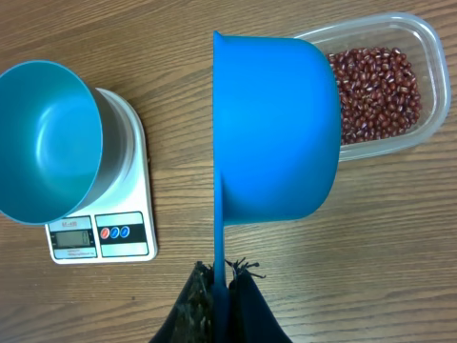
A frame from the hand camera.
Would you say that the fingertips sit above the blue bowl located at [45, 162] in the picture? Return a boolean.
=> false
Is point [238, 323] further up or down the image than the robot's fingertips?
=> down
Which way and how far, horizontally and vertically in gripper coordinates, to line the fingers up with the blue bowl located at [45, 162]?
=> left: 9.2 in; down: 3.1 in
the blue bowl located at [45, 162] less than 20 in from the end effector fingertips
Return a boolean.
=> true
